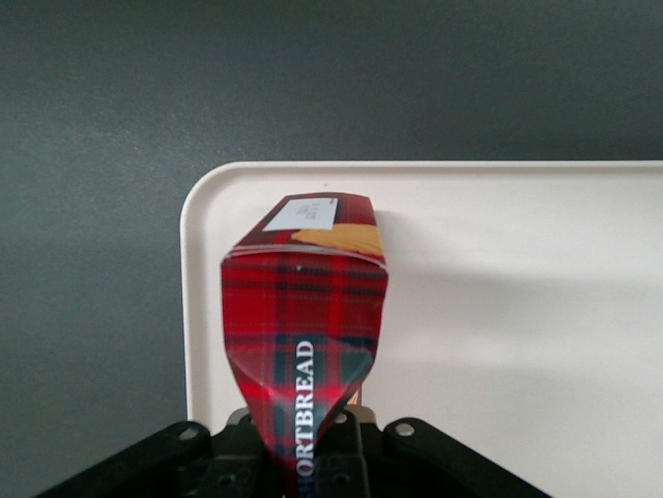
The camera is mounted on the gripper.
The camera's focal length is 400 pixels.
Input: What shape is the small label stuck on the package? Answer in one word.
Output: Rectangular
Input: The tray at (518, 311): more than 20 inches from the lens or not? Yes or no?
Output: No
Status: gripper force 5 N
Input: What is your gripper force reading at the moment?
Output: My gripper force reading is 5 N.
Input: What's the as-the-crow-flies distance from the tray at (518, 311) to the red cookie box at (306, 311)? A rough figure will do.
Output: 7 inches
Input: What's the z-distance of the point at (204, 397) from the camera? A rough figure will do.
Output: 9 inches
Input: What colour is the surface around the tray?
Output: Dark grey
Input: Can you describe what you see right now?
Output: I see a red tartan shortbread package between the black jaws of a gripper, above a white tray with rounded corners on a dark grey surface.
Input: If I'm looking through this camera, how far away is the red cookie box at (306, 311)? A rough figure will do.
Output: 4 inches
